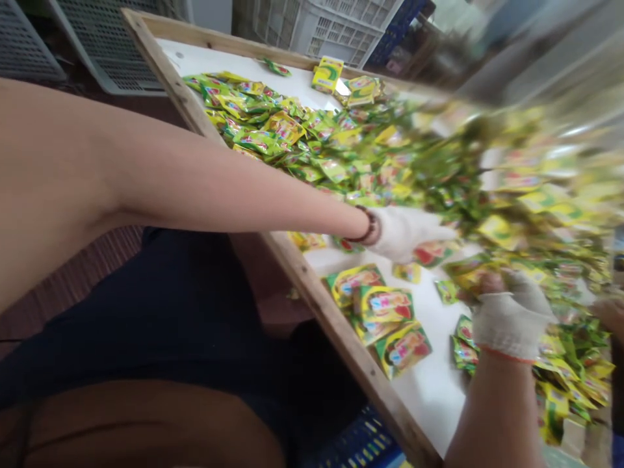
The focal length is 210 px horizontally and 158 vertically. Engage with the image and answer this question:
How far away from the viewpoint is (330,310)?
24.3 centimetres

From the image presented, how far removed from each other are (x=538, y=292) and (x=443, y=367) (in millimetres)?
209

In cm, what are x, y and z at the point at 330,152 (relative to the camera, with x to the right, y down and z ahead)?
(3.3, -18.9, 35.8)

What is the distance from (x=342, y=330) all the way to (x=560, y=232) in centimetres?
53.6

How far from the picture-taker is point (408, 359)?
0.259 meters

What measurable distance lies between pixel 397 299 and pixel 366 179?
10.23 inches

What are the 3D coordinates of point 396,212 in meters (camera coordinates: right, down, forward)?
(0.105, -0.036, 0.246)

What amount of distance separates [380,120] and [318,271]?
0.492 metres

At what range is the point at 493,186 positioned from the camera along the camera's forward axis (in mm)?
408

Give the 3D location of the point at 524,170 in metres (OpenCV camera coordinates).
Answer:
(0.446, -0.178, 0.391)

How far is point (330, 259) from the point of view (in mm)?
300

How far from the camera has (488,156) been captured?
412 millimetres

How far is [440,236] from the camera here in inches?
9.85

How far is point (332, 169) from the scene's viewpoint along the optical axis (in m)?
0.333

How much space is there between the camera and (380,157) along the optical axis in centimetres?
36.8

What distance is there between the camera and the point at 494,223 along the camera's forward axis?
428 millimetres

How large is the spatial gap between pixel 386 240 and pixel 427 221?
0.242ft
